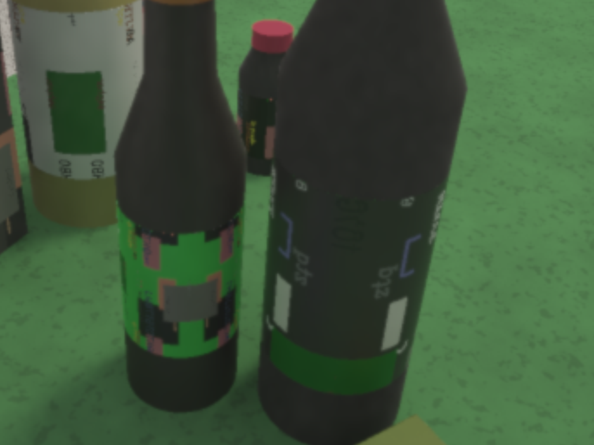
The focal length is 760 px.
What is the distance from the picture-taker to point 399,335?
353 mm

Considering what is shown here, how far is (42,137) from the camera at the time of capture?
47.4cm

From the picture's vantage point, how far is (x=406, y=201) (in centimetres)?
30.3

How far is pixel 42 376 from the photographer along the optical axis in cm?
40.6

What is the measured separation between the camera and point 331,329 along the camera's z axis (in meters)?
0.341

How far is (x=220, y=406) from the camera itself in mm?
403

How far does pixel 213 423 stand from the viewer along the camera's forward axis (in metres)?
0.394

